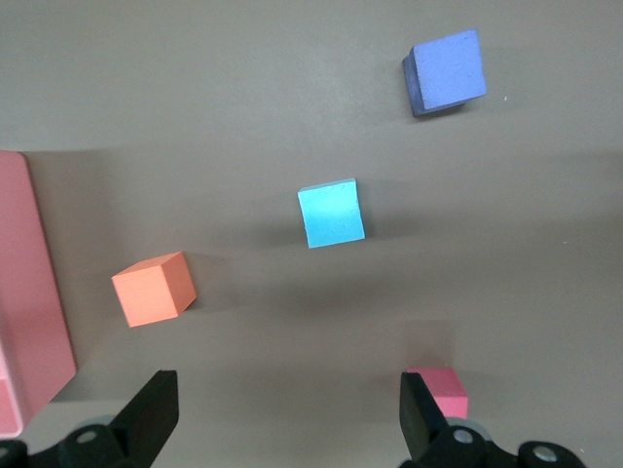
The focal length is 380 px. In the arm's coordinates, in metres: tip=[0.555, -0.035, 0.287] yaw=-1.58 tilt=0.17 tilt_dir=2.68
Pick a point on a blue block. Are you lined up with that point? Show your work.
Blue block: at (444, 75)
Spot straight below the gripper: (321, 243)
Offset right in the picture ≈ 0.116 m
Offset up in the picture ≈ 0.160 m
Picture right, in the arm's axes = (cos(yaw), sin(yaw)) = (cos(-1.58), sin(-1.58)) = (-0.009, -1.000)
Picture up, in the arm's axes = (-sin(yaw), cos(yaw)) = (1.000, -0.009)
Move = offset right × picture right + offset up × picture up = 0.116 × (-0.009, -1.000) + 0.160 × (1.000, -0.009) = (0.159, -0.117) m
Target = tip + move = (0.555, -0.035) + (0.159, -0.117) = (0.714, -0.152) m
Distance to move = √(0.159² + (-0.117)²) = 0.197 m
Lined up (within 0.02 m)? 0.197 ≥ 0.02, so no
